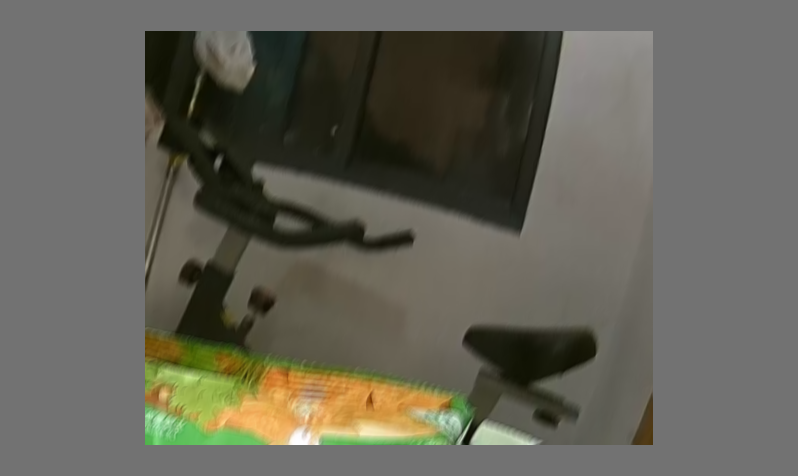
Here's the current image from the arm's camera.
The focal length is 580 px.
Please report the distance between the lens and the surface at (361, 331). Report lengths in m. 1.34 m
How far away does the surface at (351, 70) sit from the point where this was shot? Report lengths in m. 1.54 m
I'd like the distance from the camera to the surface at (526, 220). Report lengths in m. 1.27 m
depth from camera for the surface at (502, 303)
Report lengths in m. 1.26 m
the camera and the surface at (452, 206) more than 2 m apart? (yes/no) No
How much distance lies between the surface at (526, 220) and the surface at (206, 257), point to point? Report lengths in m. 0.82 m
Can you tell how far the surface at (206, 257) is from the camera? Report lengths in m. 1.48 m
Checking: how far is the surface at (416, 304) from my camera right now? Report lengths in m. 1.31 m
